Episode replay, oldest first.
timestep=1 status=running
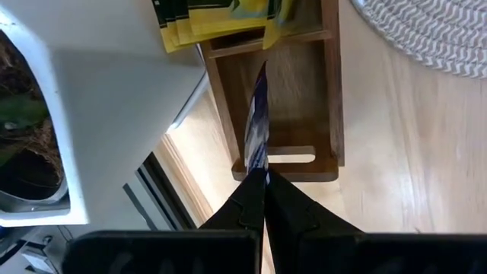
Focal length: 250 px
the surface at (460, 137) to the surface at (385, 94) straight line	2.3 inches
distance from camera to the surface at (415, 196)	7.9 inches
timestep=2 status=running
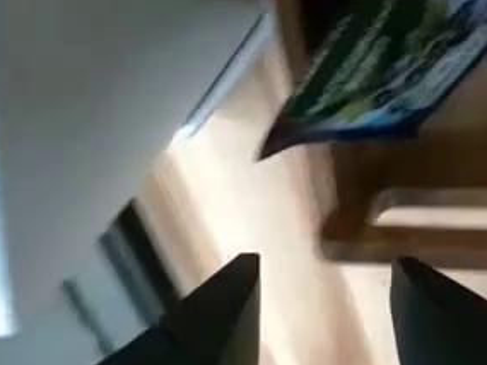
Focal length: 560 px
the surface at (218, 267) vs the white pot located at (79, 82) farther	the surface at (218, 267)
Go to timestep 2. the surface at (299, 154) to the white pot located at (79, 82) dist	5.1 inches
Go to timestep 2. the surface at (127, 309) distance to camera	12.4 inches
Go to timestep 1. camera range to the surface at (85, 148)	3.7 inches
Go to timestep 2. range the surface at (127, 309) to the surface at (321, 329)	4.5 inches
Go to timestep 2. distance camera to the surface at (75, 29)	4.0 inches
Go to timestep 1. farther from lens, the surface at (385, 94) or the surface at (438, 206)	the surface at (438, 206)
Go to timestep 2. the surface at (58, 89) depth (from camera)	4.0 inches
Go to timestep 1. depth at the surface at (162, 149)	10.4 inches
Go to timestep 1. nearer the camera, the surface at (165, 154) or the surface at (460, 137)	the surface at (460, 137)
